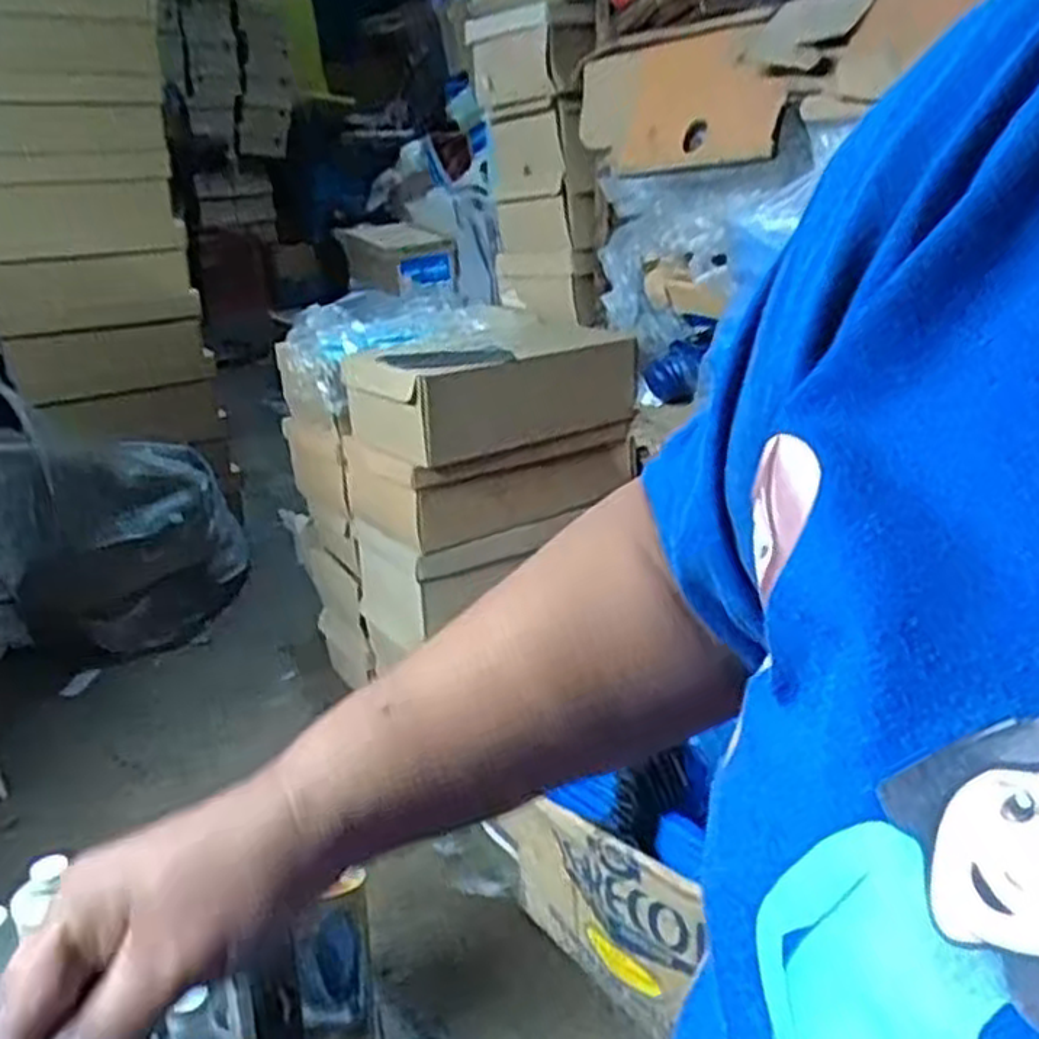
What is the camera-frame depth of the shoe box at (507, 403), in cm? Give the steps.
Opposite edges: (349, 420), (637, 368)
True span parallel to the image plane ≈ 34.9 cm
Span in pixels = √((637 − 349)² + (420 − 368)²) = 293 px
Focal length ≈ 980 px
Distance from the camera = focal length × true span / span in pixels = 980 × 34.9 / 293 = 116.7 cm
